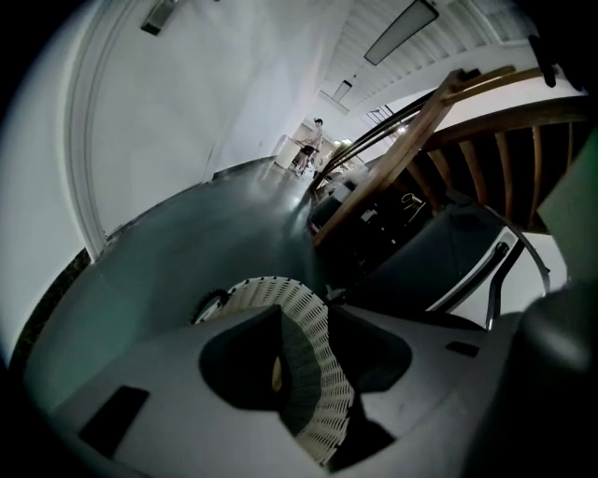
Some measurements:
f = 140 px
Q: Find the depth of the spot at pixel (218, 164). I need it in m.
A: approx. 1.145 m
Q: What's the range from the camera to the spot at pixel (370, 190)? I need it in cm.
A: approx. 106.0 cm
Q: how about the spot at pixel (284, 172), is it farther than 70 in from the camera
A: yes
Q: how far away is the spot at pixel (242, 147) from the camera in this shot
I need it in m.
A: approx. 1.407 m
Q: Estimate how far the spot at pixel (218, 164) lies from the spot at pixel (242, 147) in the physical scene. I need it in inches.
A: approx. 18.1 in
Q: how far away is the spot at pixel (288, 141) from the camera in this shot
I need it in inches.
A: approx. 122.0 in
